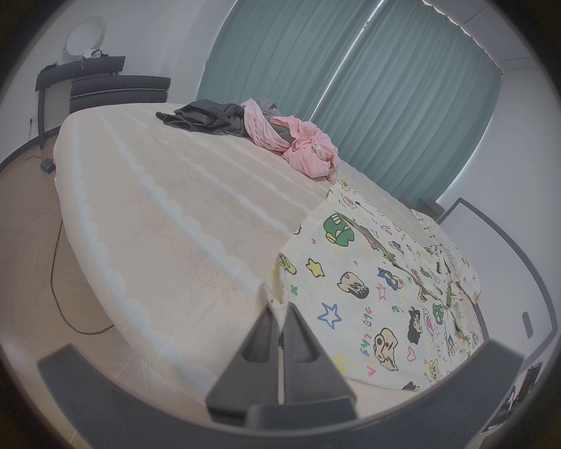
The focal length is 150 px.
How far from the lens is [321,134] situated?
431 millimetres

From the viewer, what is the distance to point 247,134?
16.37 inches

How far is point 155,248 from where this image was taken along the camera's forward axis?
9.6 cm

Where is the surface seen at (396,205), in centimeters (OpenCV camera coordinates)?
(79.4, -12.6, 86.3)

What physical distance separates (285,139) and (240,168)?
0.205m

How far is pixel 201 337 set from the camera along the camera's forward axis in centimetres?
7.3

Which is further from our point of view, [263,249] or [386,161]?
[386,161]

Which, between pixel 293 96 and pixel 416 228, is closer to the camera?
pixel 416 228

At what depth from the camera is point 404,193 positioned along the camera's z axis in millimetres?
1362

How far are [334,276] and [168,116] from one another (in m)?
0.471

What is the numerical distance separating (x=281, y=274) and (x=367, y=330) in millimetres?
97

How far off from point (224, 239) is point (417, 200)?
2051mm

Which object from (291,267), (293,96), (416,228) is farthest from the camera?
(293,96)

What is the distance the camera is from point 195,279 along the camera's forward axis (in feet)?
0.317

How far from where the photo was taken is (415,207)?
139.1cm

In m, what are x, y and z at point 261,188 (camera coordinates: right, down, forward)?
(-0.028, -0.057, 0.231)

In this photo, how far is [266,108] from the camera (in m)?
0.408

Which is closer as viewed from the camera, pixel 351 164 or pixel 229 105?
pixel 229 105

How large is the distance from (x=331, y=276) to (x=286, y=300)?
66 mm

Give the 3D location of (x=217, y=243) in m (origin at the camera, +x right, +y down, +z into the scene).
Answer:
(-0.054, 0.017, 0.125)

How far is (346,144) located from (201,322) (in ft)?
5.526

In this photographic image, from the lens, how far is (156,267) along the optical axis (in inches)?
3.47

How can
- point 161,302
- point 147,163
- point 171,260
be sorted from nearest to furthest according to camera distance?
point 161,302 → point 171,260 → point 147,163
